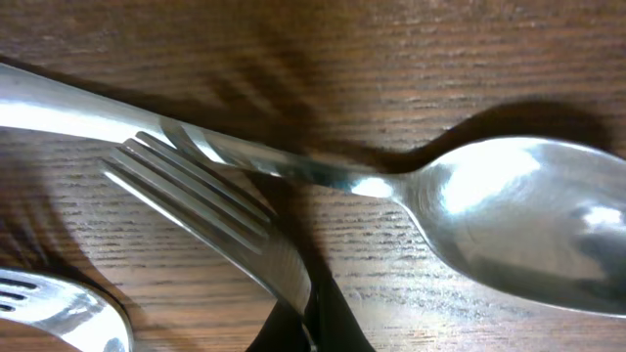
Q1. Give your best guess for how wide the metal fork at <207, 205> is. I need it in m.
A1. Roughly 0.016 m.

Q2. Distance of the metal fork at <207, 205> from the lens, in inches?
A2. It's 3.1 in away.

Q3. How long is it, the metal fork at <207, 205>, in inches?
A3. Estimated 2.4 in.

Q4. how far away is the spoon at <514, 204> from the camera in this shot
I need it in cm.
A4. 7.8 cm or so.

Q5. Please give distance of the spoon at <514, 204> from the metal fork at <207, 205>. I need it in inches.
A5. It's about 3.0 in.

